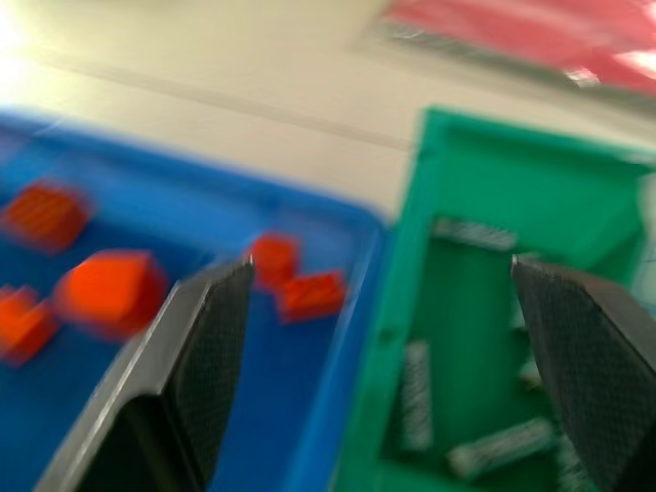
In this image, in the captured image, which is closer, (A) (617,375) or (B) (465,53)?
(A) (617,375)

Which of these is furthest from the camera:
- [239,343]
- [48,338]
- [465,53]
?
[465,53]

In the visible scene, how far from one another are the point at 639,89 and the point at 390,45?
0.20 metres

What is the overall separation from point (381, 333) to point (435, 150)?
9.1 cm

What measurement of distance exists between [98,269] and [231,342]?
0.449 feet

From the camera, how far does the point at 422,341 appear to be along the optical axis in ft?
0.64

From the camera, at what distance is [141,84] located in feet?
0.98

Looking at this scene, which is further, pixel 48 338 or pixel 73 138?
pixel 73 138

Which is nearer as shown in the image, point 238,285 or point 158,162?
point 238,285

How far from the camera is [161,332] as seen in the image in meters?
0.06

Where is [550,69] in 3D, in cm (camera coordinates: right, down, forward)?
(18.6, -14.4, 32.6)

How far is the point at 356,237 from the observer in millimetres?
218

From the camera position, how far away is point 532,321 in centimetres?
9.1

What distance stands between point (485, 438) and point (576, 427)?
4.49 inches

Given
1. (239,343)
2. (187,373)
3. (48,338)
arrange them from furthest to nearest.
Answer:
1. (48,338)
2. (239,343)
3. (187,373)

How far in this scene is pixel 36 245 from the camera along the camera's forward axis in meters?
0.22

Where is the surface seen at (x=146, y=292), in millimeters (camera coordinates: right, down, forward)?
(-82, 22, 187)

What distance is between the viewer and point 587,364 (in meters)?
0.07

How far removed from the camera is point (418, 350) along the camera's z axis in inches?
7.46

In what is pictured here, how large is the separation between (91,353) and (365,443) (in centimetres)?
13.8

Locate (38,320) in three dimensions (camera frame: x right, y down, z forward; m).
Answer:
(-0.131, 0.034, 0.184)

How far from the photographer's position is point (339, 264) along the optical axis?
0.694 feet
